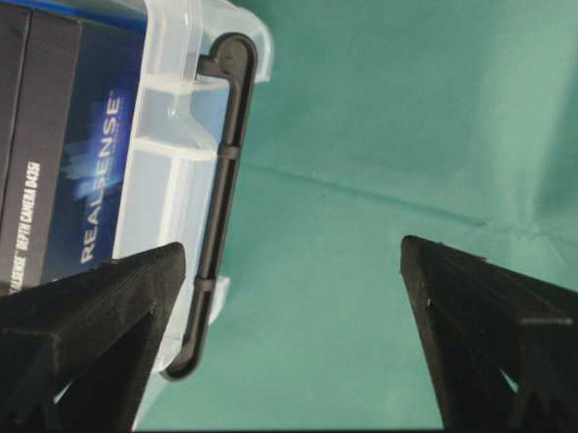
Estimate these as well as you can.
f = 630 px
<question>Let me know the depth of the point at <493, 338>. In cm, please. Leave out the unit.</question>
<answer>10</answer>
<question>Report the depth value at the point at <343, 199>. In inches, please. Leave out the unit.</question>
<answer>14</answer>
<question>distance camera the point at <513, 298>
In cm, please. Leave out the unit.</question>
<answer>10</answer>
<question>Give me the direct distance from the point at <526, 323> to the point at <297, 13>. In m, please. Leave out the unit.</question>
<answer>0.29</answer>
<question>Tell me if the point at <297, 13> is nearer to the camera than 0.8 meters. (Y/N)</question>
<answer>Y</answer>
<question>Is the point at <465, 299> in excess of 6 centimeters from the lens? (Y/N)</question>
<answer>Y</answer>
